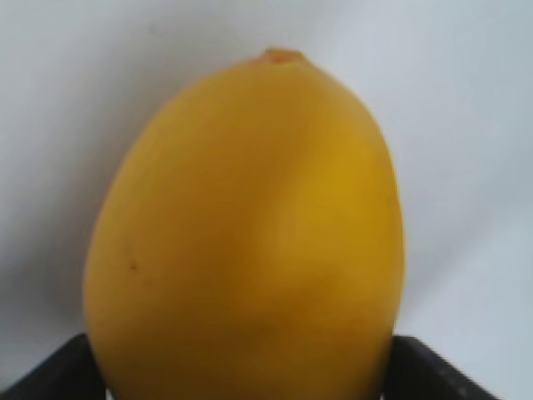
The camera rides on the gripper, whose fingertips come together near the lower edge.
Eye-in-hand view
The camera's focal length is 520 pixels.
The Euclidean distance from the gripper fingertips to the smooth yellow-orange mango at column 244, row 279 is 1.9in.
